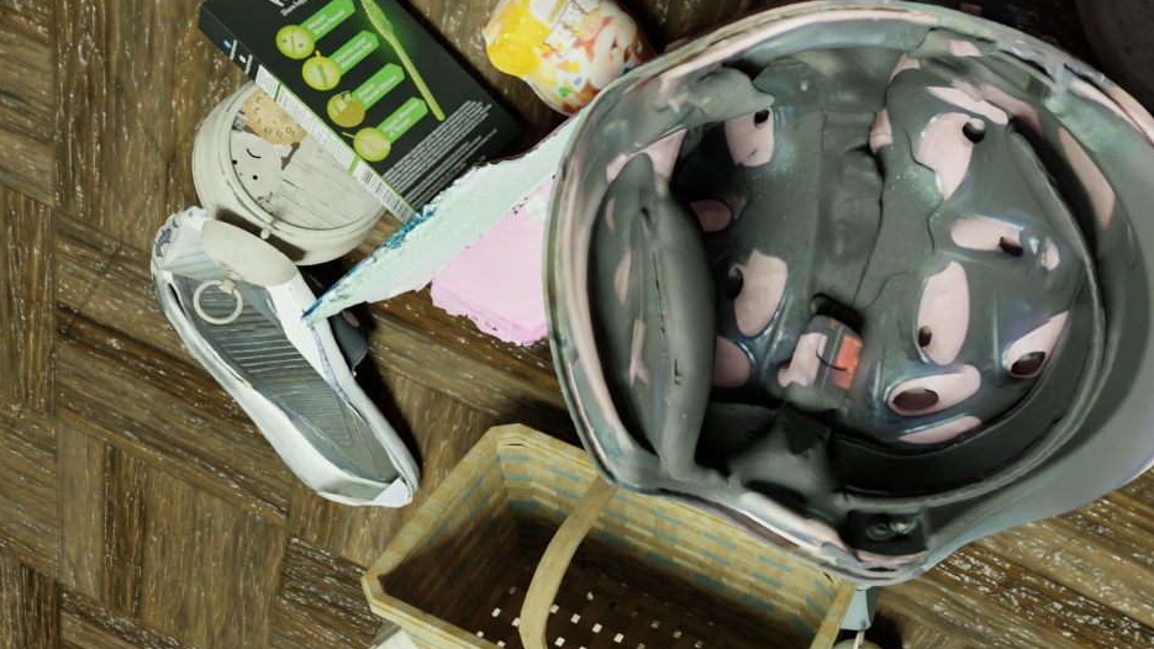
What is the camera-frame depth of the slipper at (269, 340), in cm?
73.5
